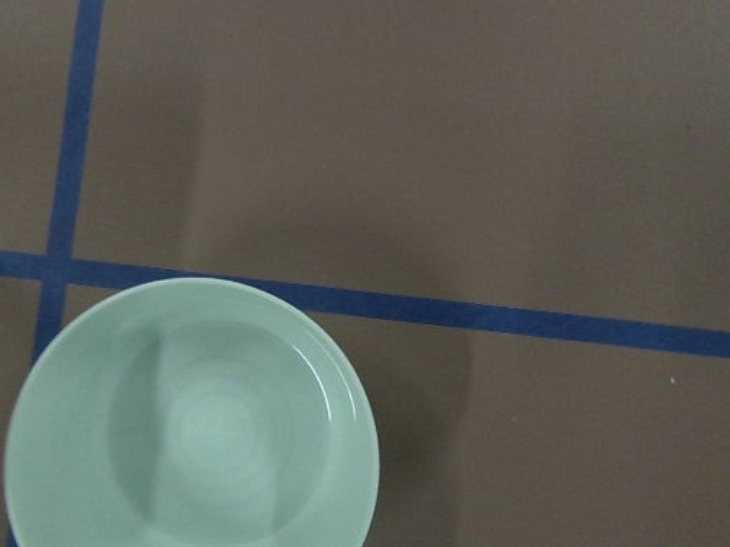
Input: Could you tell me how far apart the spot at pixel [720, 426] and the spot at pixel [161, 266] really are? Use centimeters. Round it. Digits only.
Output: 19
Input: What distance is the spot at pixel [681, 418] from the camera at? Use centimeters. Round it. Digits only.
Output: 22
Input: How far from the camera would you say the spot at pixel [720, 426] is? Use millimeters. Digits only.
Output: 223
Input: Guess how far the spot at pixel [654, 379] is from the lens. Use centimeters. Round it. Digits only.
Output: 22
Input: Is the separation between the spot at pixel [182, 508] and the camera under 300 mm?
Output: yes
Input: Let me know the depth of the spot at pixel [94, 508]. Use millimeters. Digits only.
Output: 210
